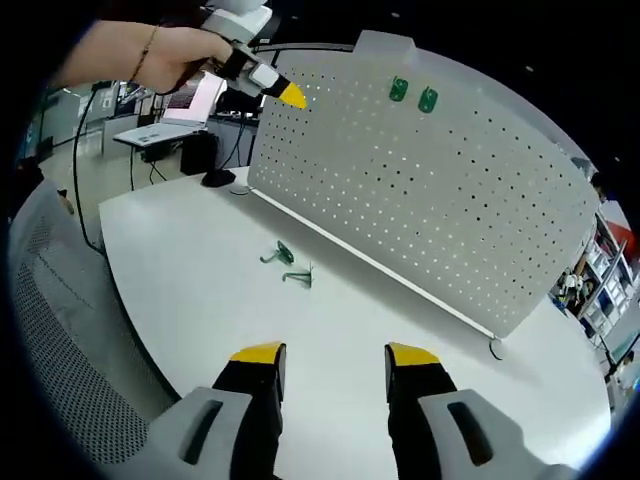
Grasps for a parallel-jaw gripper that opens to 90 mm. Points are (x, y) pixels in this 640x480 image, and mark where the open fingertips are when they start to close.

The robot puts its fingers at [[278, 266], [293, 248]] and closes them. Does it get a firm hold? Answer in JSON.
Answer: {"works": true}

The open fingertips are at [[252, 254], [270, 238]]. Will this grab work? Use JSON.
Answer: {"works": false, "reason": "misses"}

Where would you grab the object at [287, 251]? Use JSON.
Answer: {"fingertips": [[271, 259], [295, 249]]}

